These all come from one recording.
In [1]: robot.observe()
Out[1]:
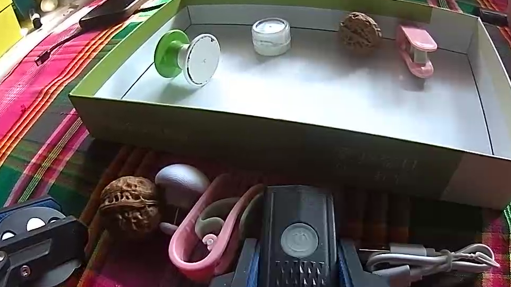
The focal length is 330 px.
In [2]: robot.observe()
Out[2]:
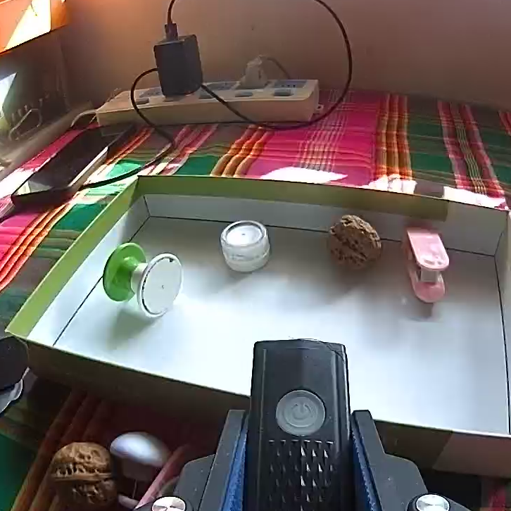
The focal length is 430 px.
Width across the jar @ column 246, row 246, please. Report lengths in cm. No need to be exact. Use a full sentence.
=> For the jar @ column 246, row 246, the width is 3 centimetres.
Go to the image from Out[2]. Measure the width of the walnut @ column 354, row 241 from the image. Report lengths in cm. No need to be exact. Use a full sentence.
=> The width across the walnut @ column 354, row 241 works out to 3 centimetres.
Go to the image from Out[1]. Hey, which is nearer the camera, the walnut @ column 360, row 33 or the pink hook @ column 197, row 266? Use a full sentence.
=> When the walnut @ column 360, row 33 and the pink hook @ column 197, row 266 are compared by distance to the camera, the closer is the pink hook.
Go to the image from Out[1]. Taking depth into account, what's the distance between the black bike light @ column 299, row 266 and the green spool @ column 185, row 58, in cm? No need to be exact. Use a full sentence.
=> Measured in 3D, the distance from the black bike light @ column 299, row 266 to the green spool @ column 185, row 58 is 14 centimetres.
